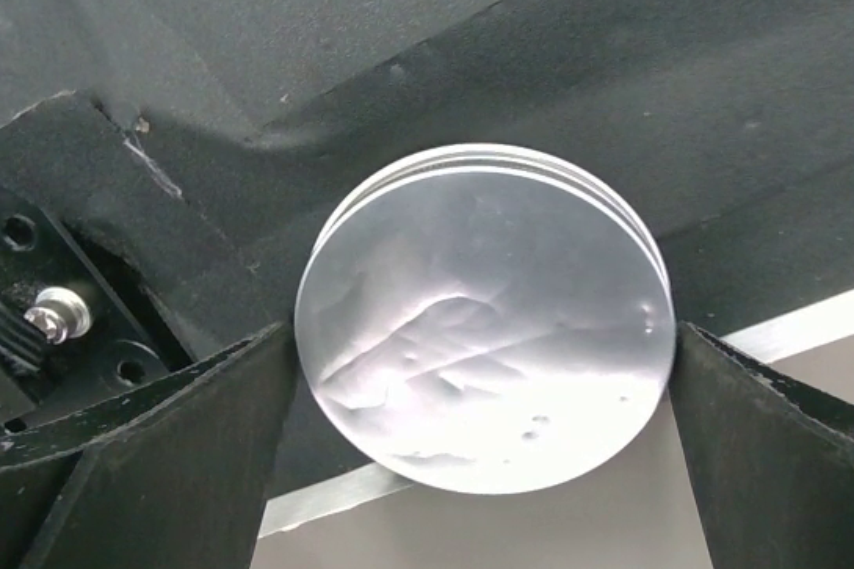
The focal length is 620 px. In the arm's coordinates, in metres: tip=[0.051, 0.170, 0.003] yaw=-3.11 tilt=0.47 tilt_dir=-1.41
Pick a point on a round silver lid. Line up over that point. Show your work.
Round silver lid: pixel (486, 322)
Spot straight below the gripper: (479, 339)
Gap right in the picture ~ 0.002 m
Gap up in the picture ~ 0.014 m
Picture right, in the arm's axes = (cos(yaw), sin(yaw)) = (cos(-3.11), sin(-3.11)) = (-1.000, -0.032)
Picture up, in the arm's axes = (-sin(yaw), cos(yaw)) = (0.032, -1.000)
Move = gap right * picture right + gap up * picture up = 0.002 * (-1.000, -0.032) + 0.014 * (0.032, -1.000) = (-0.002, -0.014) m
Target = tip + move = (0.051, 0.170) + (-0.002, -0.014) = (0.049, 0.156) m
Distance to move = sqrt((-0.002)**2 + (-0.014)**2) = 0.014 m
Lined up before the move (within 0.02 m)? 0.014 < 0.02, so yes
